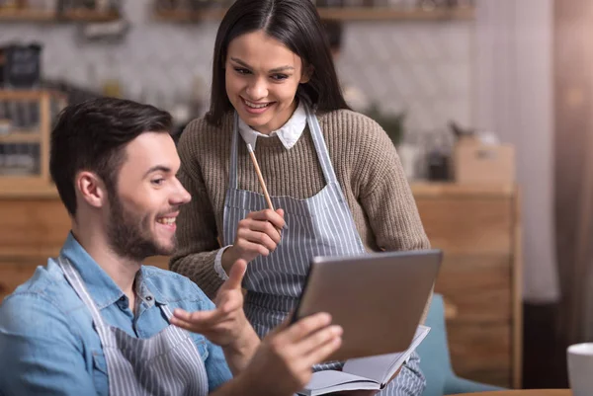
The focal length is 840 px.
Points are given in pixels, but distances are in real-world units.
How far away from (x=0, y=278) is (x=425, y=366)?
248cm

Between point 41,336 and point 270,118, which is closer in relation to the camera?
point 41,336

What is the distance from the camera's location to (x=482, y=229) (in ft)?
13.2

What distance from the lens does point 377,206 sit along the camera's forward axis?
72.7 inches

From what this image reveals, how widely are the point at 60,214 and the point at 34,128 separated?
42 centimetres

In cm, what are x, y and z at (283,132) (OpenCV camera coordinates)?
(-3, -14, 186)

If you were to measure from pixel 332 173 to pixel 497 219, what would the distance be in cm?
234

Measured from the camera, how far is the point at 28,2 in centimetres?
477

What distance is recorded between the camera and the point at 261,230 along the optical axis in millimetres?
1603

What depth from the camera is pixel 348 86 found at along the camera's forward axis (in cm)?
467

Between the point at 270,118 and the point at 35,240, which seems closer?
the point at 270,118

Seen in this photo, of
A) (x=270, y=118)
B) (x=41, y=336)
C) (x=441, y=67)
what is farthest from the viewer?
(x=441, y=67)

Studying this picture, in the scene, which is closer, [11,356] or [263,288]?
[11,356]

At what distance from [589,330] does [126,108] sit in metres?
3.75

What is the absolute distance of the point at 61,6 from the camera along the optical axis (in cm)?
470

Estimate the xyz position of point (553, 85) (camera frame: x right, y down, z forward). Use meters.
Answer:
(1.43, -0.63, 4.68)

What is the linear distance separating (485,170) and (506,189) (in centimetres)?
14

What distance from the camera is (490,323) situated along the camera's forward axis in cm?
408

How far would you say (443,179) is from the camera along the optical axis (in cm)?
430

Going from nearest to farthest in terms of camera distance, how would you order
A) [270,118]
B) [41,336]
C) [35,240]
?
1. [41,336]
2. [270,118]
3. [35,240]

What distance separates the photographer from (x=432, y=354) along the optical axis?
2.26 m

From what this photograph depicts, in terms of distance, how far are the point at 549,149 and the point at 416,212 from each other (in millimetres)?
3096

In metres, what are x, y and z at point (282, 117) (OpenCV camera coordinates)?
(-0.03, -0.18, 1.86)
